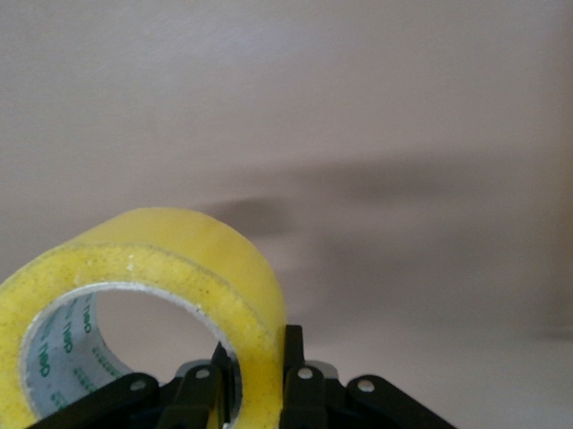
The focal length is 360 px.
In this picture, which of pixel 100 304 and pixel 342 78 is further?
pixel 100 304

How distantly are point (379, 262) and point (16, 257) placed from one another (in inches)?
10.66

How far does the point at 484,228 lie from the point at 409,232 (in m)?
0.053

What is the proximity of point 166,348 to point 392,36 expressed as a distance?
28.0cm

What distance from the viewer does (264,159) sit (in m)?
0.241

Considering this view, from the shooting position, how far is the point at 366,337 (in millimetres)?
282

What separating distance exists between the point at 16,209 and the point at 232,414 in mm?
224

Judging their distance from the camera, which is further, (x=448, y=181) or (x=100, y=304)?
(x=100, y=304)

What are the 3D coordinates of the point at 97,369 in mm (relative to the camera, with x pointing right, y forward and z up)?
(-95, 179, -78)

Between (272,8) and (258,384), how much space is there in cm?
20.4

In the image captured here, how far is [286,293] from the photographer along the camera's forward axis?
0.271 m

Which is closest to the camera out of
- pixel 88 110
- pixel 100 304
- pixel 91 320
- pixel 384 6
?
pixel 91 320

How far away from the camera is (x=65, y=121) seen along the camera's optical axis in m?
0.237

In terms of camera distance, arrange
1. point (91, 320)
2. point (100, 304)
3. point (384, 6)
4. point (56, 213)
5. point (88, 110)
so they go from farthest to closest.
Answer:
point (100, 304) → point (56, 213) → point (88, 110) → point (384, 6) → point (91, 320)

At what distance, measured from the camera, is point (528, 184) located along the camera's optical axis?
24.2cm

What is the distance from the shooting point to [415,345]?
283 mm

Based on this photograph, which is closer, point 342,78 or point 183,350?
point 342,78

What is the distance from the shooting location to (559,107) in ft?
0.745

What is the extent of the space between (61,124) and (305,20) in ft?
0.563

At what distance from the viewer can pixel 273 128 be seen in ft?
0.772

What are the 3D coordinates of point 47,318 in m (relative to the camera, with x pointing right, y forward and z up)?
(-0.094, 0.140, -0.041)

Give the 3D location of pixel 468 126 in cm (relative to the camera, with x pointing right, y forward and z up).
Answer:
(11.8, 23.2, 5.7)

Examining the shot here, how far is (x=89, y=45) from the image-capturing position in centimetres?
22.3
